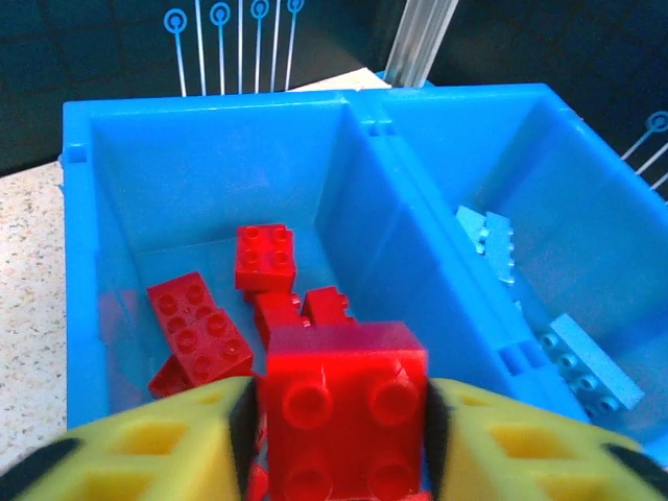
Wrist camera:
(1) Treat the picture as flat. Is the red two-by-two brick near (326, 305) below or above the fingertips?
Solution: above
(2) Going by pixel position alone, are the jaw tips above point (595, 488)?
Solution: yes
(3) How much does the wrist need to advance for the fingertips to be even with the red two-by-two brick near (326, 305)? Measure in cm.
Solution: 13.2cm
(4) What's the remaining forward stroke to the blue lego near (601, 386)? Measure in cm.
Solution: 11.9cm
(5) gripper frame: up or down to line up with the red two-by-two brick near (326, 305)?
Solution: down
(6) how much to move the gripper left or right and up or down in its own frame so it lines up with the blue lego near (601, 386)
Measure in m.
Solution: 0.162m right, 0.116m down
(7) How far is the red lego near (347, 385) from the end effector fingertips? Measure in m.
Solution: 0.012m
